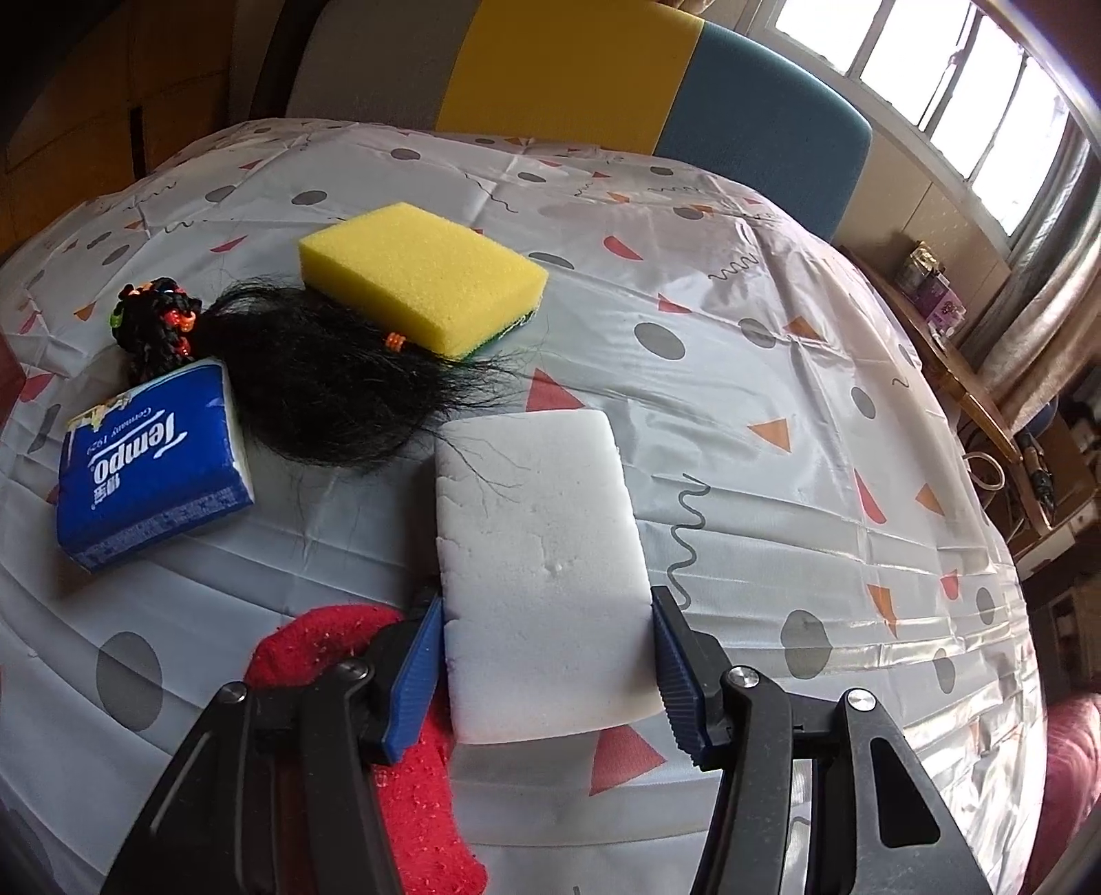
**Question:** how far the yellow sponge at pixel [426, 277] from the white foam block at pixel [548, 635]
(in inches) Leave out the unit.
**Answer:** 5.5

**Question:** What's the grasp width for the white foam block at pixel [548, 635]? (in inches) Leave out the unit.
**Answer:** 2.1

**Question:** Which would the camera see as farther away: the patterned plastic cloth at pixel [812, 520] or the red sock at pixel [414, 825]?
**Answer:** patterned plastic cloth

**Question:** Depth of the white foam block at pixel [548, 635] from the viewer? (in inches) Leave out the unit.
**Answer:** 4.0

